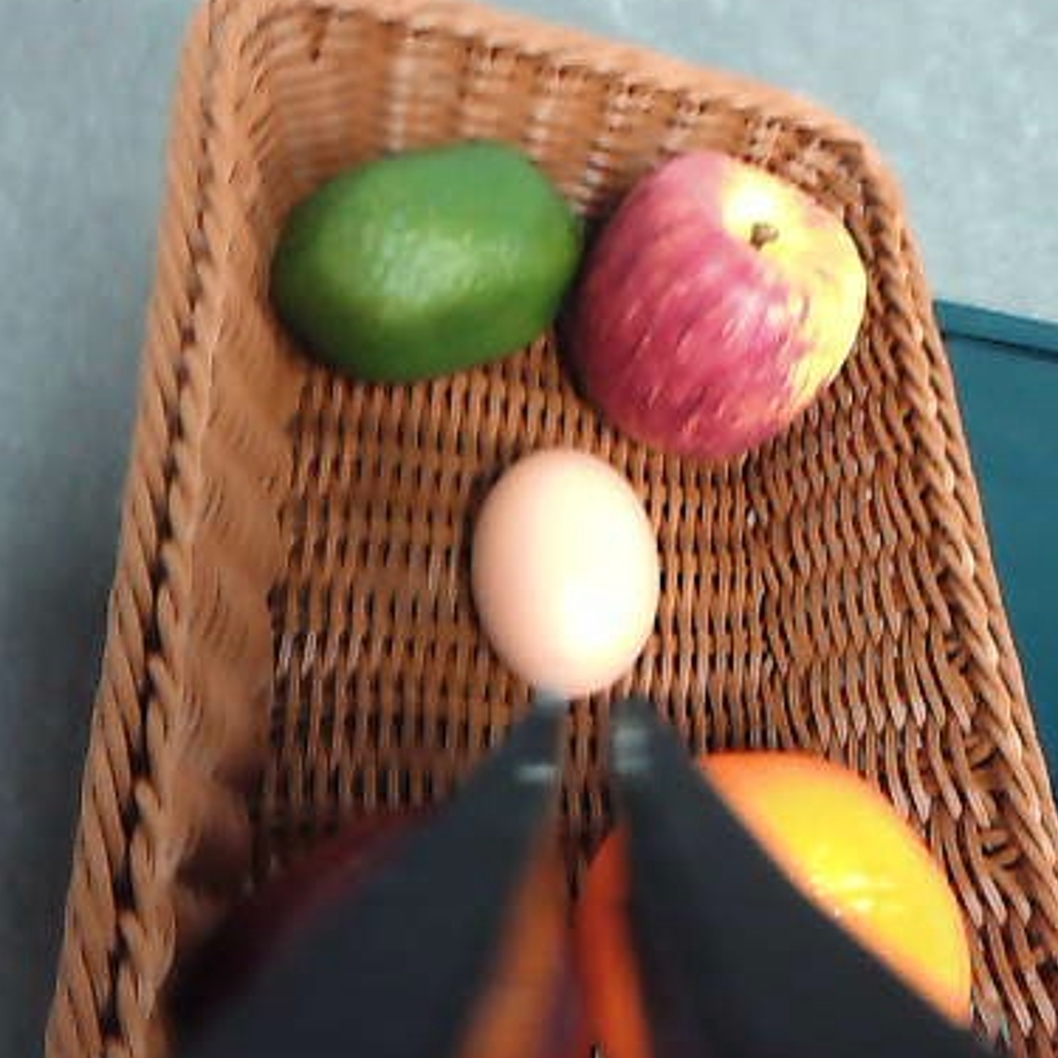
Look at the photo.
Determine whether the apple located at [718, 311] is wider than 4 cm. Answer yes or no.
Yes
Could you tell me the width of the egg located at [568, 545] in cm? Number only.
4.2
Estimate the camera's range to the egg located at [568, 545]. (Unit: cm) Number only.
28.4
